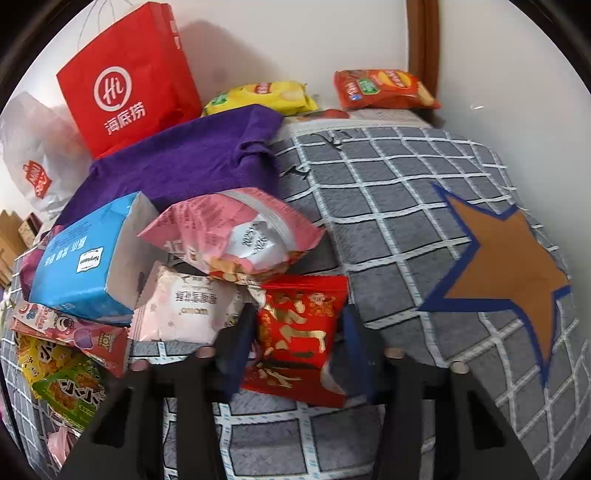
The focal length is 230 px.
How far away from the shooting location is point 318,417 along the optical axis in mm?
91

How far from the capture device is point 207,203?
0.105 metres

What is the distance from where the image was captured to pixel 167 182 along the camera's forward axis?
0.750ft

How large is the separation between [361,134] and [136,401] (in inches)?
11.47

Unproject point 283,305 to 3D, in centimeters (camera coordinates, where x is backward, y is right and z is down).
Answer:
(-11.0, -0.8, 2.7)

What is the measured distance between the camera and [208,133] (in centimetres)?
27.8

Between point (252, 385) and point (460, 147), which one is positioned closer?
point (252, 385)

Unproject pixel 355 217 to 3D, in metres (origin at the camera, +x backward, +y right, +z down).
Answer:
(-0.162, 0.041, -0.025)

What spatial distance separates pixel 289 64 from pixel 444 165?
0.352 m

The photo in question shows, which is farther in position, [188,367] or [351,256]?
[351,256]

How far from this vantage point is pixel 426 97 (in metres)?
0.304

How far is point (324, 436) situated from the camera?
82 mm

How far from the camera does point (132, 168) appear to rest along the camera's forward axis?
282mm

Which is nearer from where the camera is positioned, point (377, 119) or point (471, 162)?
point (471, 162)

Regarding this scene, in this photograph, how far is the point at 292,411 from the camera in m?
0.095

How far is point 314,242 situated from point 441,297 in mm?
85

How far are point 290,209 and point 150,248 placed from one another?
10.6 centimetres
